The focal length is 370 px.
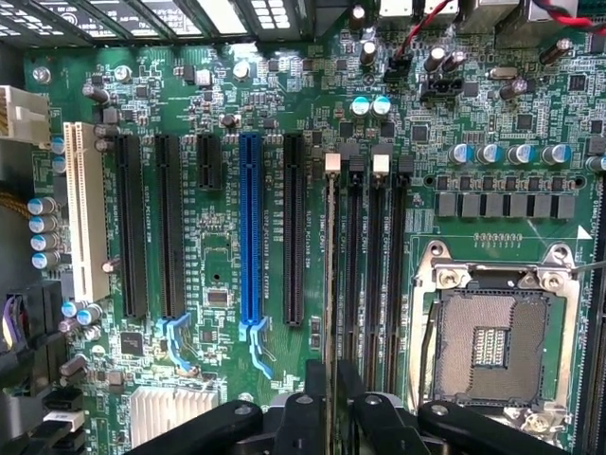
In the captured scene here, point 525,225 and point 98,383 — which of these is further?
point 98,383

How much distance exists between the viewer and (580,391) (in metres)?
0.179

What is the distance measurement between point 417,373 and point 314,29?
170mm

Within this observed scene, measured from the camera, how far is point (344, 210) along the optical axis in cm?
17.8

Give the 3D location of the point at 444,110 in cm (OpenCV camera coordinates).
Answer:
(6.5, -5.5, 16.9)

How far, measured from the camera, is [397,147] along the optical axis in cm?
17.3

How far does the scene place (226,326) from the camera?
191 millimetres

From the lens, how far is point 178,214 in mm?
183

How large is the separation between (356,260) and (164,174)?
10.0 centimetres

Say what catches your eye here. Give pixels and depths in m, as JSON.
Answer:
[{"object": "open CPU socket", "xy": [492, 341], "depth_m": 0.180}, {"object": "ram", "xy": [329, 275], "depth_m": 0.177}]

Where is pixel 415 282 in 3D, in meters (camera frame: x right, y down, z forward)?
(0.054, 0.024, 0.178)

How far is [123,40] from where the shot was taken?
173 mm

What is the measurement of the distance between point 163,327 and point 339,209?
4.01 inches

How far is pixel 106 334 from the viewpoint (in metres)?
0.198

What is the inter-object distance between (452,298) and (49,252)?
0.204 metres

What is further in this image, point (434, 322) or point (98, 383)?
point (98, 383)

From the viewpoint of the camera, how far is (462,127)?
0.169 meters
